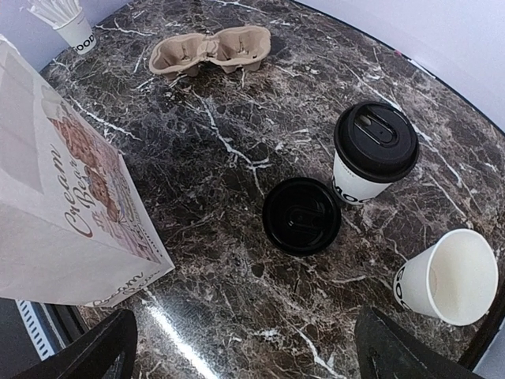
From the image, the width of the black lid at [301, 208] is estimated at 8.8cm.
